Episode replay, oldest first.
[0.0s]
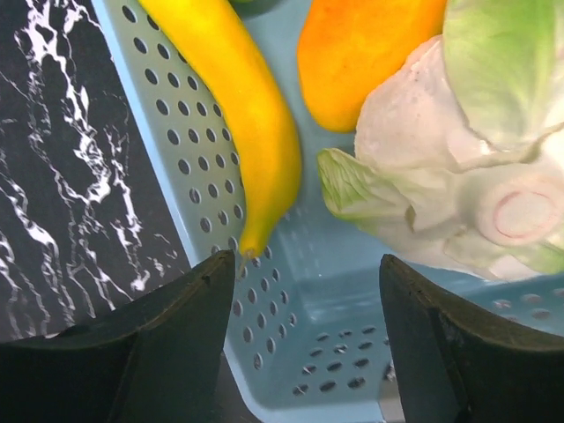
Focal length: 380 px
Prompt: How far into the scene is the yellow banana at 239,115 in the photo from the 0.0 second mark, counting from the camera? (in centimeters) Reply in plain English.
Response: Roughly 20.8 cm from the viewpoint.

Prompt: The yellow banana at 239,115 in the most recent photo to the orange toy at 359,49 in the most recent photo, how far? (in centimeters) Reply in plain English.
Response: It comes to 7.5 cm.

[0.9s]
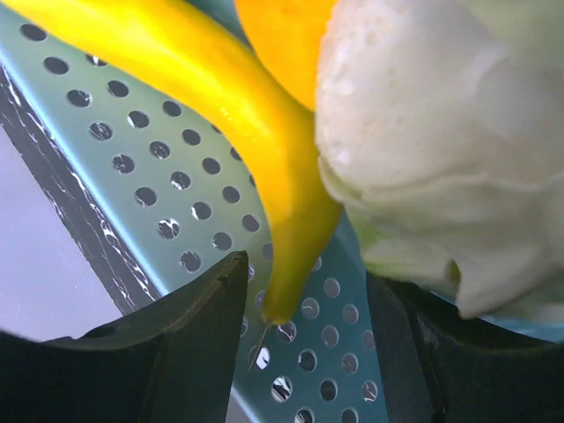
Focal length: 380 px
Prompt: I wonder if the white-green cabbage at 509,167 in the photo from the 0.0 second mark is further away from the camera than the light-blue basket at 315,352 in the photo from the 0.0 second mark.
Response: No

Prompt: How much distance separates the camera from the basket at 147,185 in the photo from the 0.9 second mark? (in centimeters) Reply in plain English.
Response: It's roughly 14.2 cm from the lens.

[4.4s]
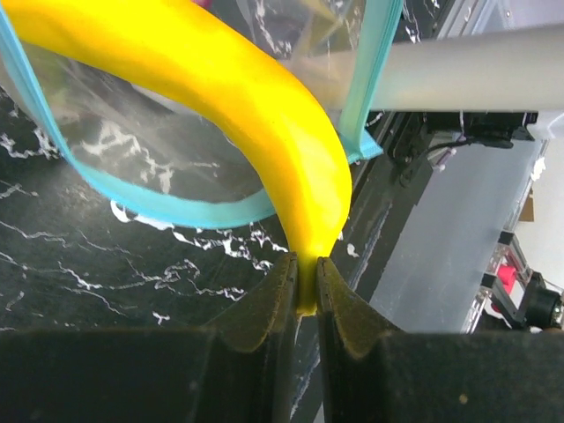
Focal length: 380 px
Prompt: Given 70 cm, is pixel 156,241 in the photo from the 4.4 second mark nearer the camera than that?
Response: Yes

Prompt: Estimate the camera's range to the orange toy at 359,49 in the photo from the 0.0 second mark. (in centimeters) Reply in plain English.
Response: Somewhere near 16.2 cm.

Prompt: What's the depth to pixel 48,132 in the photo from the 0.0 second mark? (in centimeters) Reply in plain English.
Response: I'd say 30.9 cm.

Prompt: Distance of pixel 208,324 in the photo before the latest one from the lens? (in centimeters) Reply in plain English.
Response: 9.2 cm.

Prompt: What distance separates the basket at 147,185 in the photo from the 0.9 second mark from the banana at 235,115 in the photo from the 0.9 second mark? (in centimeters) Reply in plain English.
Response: 4.3 cm or so.

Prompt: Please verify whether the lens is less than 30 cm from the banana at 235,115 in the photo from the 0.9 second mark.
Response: Yes

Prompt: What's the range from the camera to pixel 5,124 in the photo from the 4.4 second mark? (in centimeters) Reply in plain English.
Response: It's about 23.3 cm away.

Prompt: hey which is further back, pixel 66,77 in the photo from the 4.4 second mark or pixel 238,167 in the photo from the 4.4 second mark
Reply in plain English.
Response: Farther: pixel 238,167 in the photo from the 4.4 second mark

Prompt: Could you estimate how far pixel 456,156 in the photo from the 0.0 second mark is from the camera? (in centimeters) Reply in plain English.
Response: Estimated at 13.4 cm.

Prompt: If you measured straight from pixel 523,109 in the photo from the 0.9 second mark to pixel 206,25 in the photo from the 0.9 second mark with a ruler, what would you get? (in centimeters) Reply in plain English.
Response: Roughly 10.4 cm in a straight line.

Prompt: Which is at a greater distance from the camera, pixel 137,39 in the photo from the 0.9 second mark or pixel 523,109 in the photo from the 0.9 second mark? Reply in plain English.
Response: It's pixel 137,39 in the photo from the 0.9 second mark.

